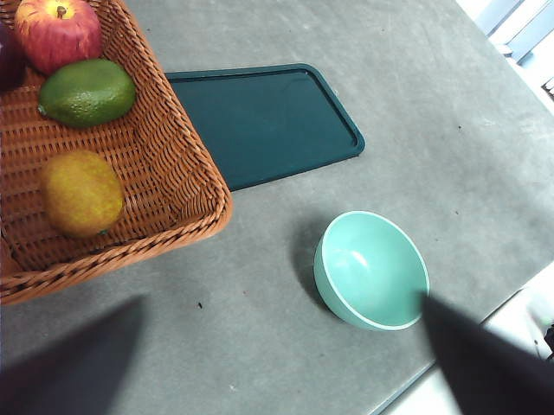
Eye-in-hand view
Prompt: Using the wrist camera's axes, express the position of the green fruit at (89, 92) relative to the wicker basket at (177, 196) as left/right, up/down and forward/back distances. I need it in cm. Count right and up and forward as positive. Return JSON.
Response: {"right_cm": -6.8, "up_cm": 8.8, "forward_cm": -2.3}

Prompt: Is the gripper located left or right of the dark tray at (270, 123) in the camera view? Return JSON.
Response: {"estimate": "right"}

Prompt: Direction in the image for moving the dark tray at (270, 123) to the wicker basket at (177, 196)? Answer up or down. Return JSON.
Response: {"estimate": "down"}

